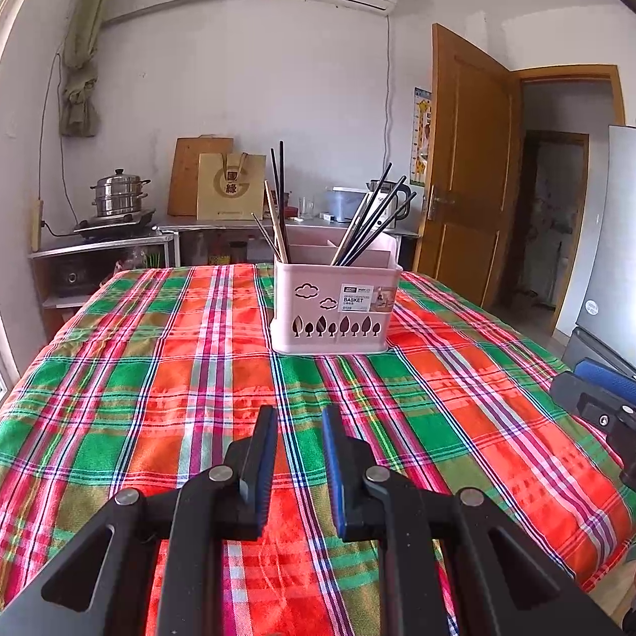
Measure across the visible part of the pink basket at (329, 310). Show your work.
Actual size ≈ 14.2 cm
Edges: (274, 288), (395, 296)
Size in the image = sqrt((395 - 274)^2 + (296 - 288)^2) = 121 px
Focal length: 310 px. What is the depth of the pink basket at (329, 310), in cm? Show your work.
Depth = focal length * actual size / size in the image = 310 * 14.2 / 121 = 36.4 cm
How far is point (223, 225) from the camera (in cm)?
118.0
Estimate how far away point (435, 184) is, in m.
1.279
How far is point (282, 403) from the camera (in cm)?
28.6
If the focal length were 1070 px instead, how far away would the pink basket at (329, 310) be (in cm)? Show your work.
Depth = focal length * actual size / size in the image = 1070 * 14.2 / 121 = 125.6 cm
